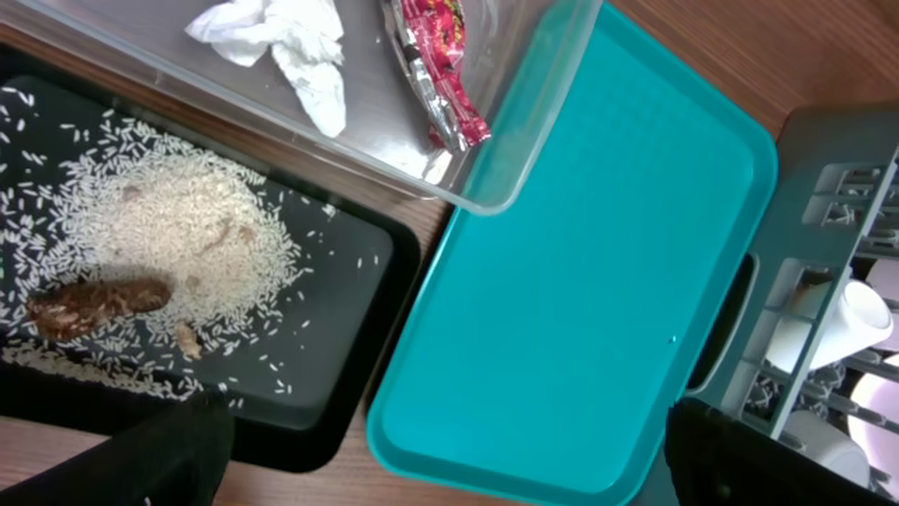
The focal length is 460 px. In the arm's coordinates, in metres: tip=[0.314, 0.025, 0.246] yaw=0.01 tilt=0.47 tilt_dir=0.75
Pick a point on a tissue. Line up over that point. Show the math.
Tissue: at (295, 27)
Where the gripper would land: (327, 252)
Offset right in the picture ≈ -0.019 m
Offset up in the picture ≈ 0.135 m
Picture right, in the arm's axes = (cos(yaw), sin(yaw)) = (cos(0.01), sin(0.01)) = (1.000, 0.010)
Picture up, in the arm's axes = (-sin(yaw), cos(yaw)) = (-0.010, 1.000)
Move = offset right * picture right + offset up * picture up = -0.019 * (1.000, 0.010) + 0.135 * (-0.010, 1.000) = (-0.020, 0.135) m
Target = tip + move = (0.314, 0.025) + (-0.020, 0.135) = (0.294, 0.160) m
Distance to move = sqrt((-0.020)^2 + 0.135^2) = 0.136 m
Lined up before moving (within 0.02 m)? 0.136 >= 0.02, so no
